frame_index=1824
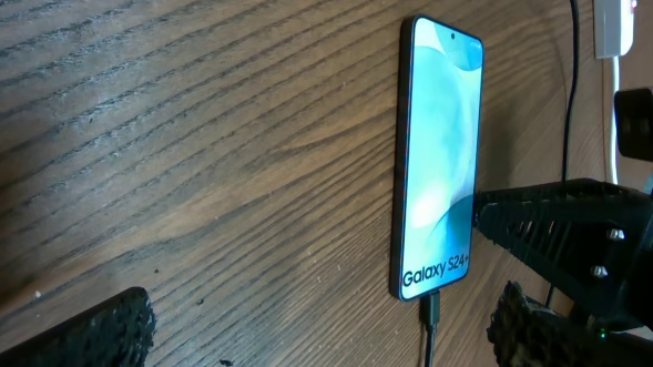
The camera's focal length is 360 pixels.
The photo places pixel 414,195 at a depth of 199 millimeters.
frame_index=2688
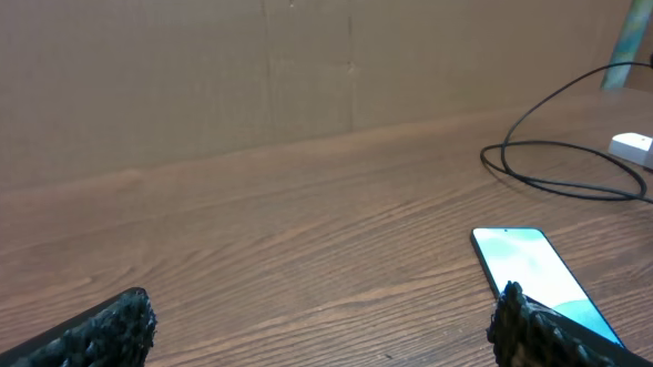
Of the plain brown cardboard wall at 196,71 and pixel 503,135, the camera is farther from pixel 503,135.
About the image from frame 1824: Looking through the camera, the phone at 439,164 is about 211 millimeters away.
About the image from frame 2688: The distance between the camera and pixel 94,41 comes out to 464 millimeters.
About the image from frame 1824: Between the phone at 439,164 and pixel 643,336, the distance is 142 millimeters.
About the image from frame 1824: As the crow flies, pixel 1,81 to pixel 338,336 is 164 millimeters.
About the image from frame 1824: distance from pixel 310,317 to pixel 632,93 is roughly 218 millimeters
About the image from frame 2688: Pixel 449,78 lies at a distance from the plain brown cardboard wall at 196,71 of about 451 millimeters.
